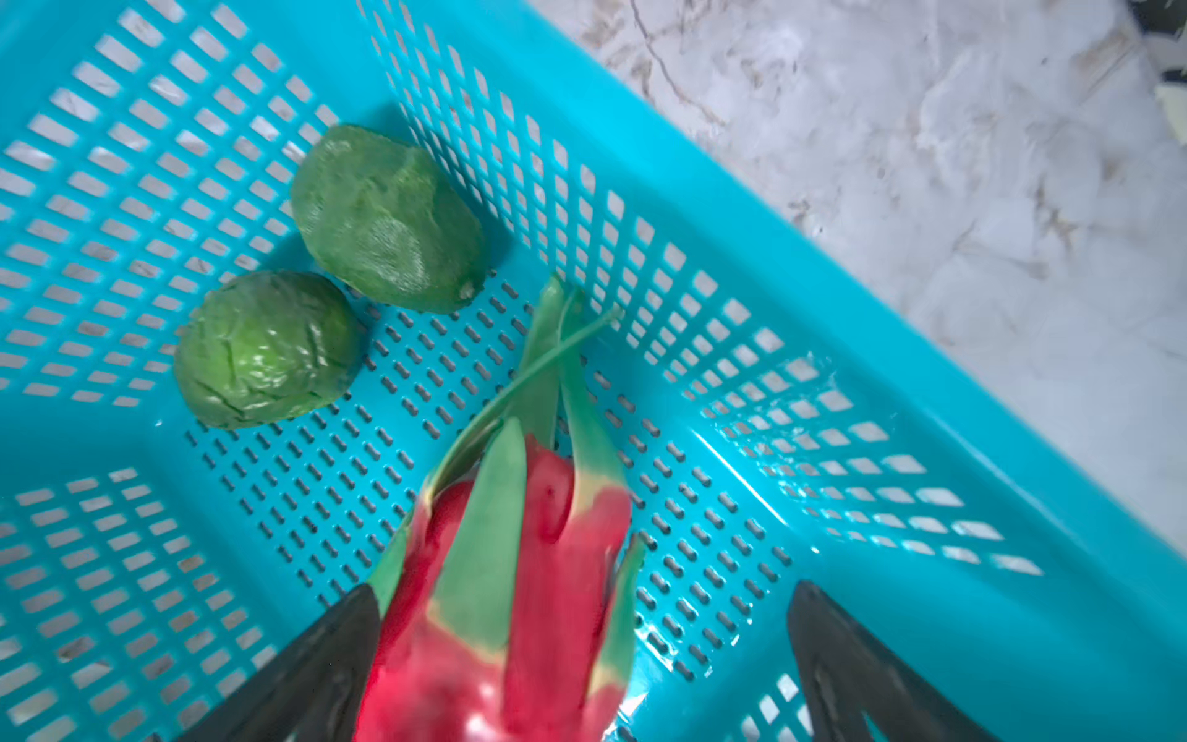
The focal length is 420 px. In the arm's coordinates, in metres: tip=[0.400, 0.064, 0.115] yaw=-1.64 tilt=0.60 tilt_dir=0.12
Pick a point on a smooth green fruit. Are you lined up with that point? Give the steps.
Smooth green fruit: at (391, 218)
Going straight down, the gripper lands at: (595, 552)
Gap right in the picture ~ -0.071 m
Gap up in the picture ~ 0.105 m
Picture right, in the arm's axes = (cos(yaw), sin(yaw)) = (cos(-1.64), sin(-1.64)) = (-0.069, -0.998)
Picture up, in the arm's axes = (-sin(yaw), cos(yaw)) = (0.998, -0.069)
Move = gap right * picture right + gap up * picture up = -0.071 * (-0.069, -0.998) + 0.105 * (0.998, -0.069) = (0.110, 0.064) m
Goal = tip + move = (0.400, 0.064) + (0.110, 0.064) = (0.510, 0.128) m
Distance to move = sqrt(0.110**2 + 0.064**2) = 0.127 m
Lined up (within 0.02 m)? 0.127 >= 0.02, so no
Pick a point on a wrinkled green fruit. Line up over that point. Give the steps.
Wrinkled green fruit: at (266, 347)
Going straight down, the gripper lands at: (595, 552)
Gap right in the picture ~ -0.127 m
Gap up in the picture ~ 0.065 m
Picture right, in the arm's axes = (cos(yaw), sin(yaw)) = (cos(-1.64), sin(-1.64)) = (-0.069, -0.998)
Picture up, in the arm's axes = (-sin(yaw), cos(yaw)) = (0.998, -0.069)
Move = gap right * picture right + gap up * picture up = -0.127 * (-0.069, -0.998) + 0.065 * (0.998, -0.069) = (0.074, 0.122) m
Goal = tip + move = (0.400, 0.064) + (0.074, 0.122) = (0.474, 0.186) m
Distance to move = sqrt(0.074**2 + 0.122**2) = 0.143 m
Already lined up (within 0.02 m)? 0.143 >= 0.02, so no
